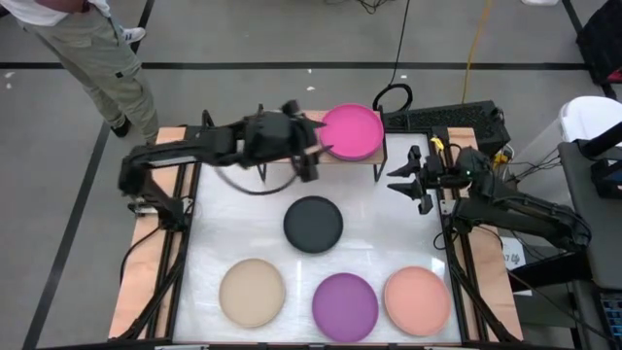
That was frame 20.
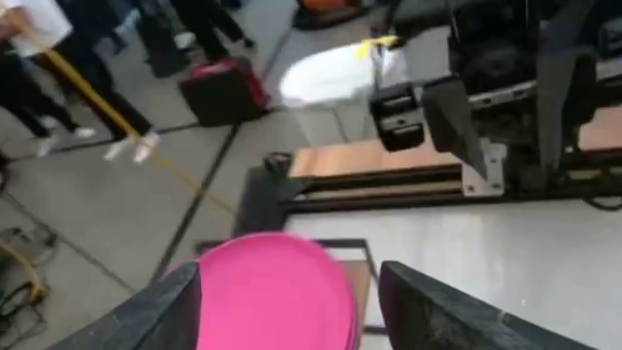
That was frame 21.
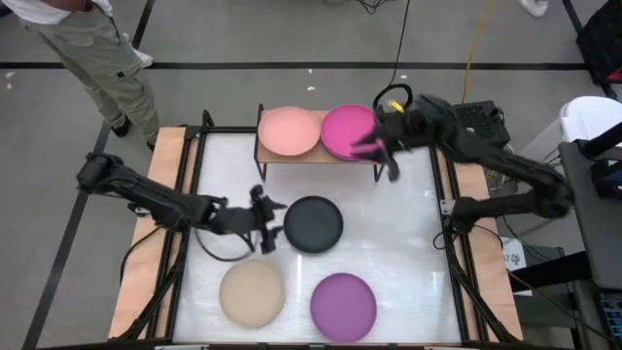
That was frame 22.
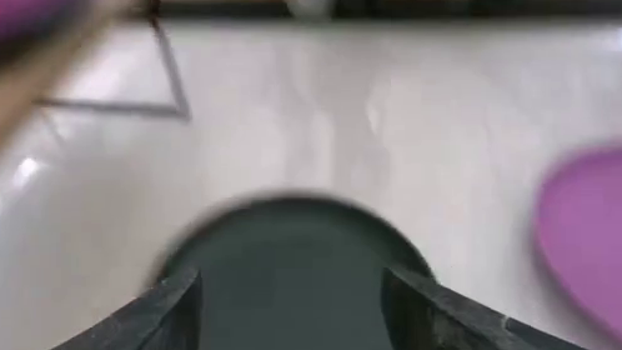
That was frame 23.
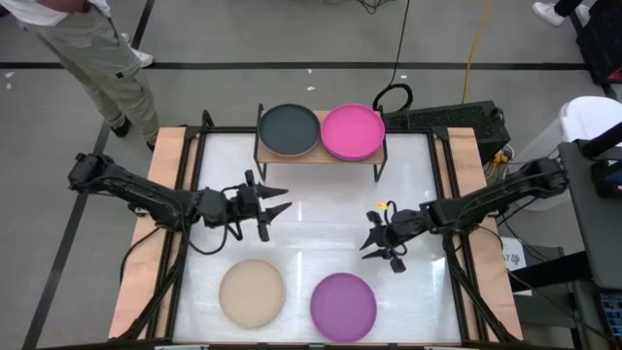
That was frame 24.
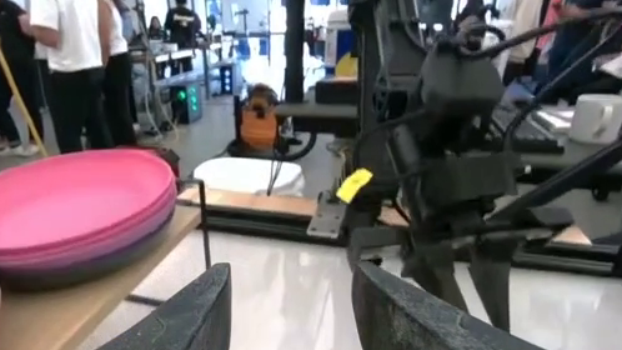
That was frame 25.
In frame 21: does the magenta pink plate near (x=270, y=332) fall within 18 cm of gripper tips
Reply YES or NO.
NO

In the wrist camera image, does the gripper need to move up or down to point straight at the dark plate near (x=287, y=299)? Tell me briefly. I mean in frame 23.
Down, as the camera sees it.

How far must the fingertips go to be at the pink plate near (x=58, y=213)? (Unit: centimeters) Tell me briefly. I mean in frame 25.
Close to 32.7 cm.

